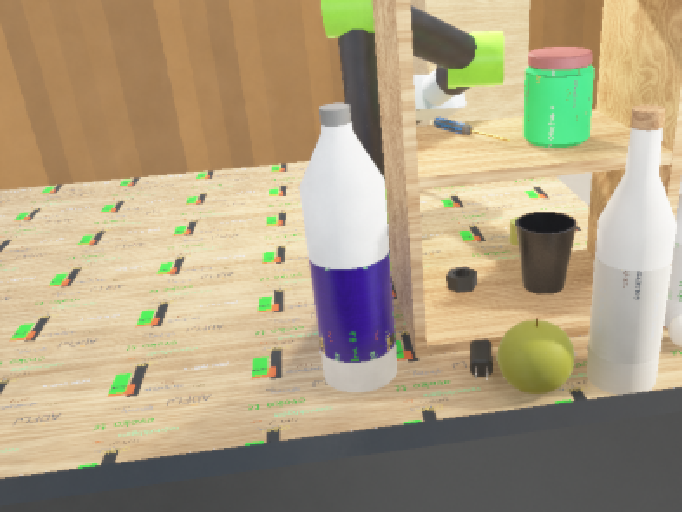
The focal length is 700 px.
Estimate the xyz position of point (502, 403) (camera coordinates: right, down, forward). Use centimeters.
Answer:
(17.8, 16.0, 73.4)

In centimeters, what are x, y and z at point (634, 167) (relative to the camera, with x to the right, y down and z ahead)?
(28.4, -8.5, 64.7)

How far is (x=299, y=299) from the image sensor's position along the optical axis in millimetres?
1008

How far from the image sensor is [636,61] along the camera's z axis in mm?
819

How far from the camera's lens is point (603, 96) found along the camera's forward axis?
36.34 inches

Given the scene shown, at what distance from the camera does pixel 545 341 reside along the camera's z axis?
0.707 m

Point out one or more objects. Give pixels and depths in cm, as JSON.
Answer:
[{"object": "jar", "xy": [557, 96], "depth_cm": 77.2}]

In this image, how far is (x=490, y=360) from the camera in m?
0.776

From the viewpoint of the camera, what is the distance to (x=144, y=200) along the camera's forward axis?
4.862 ft

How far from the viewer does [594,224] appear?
0.995 meters

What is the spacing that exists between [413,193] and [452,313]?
0.214 m

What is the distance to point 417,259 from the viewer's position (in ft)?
2.570
